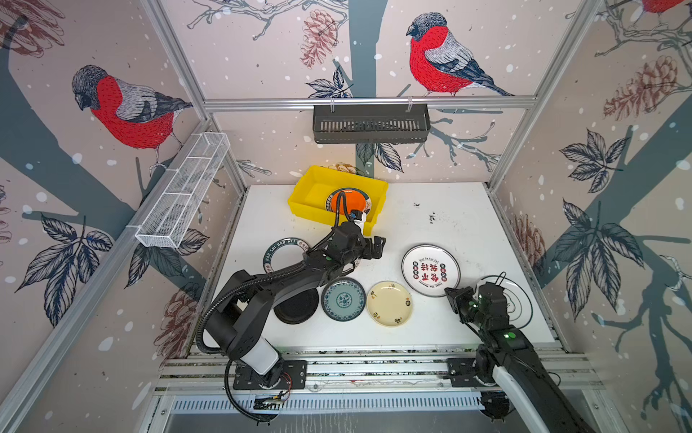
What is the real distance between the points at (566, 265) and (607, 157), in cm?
34.3
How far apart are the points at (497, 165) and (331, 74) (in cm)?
84.8
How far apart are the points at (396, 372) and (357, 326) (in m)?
0.169
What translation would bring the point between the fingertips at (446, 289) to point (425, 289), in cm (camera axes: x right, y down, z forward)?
-6.8, -0.2, 0.0
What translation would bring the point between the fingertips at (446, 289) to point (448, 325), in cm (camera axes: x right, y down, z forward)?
-0.7, 10.2, -3.5
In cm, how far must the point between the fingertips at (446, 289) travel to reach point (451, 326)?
11.1
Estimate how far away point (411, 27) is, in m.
0.824
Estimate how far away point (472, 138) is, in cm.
112.5
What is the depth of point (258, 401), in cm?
71.6
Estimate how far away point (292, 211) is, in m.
1.124
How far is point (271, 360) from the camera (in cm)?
62.3
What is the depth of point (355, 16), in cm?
80.0
